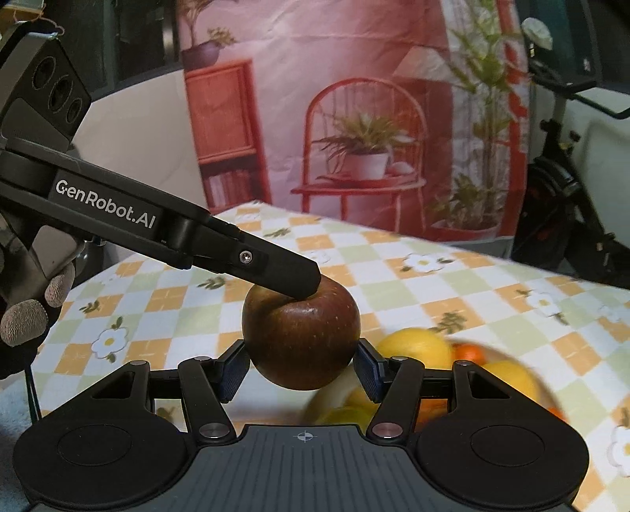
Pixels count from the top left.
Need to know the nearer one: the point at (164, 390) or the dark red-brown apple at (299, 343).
point at (164, 390)
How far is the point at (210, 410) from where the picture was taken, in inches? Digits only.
2.5
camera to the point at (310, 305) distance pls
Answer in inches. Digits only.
4.6
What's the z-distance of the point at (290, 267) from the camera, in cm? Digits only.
10.6
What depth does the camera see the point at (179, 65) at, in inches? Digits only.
35.1
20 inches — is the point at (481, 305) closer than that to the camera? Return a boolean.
true
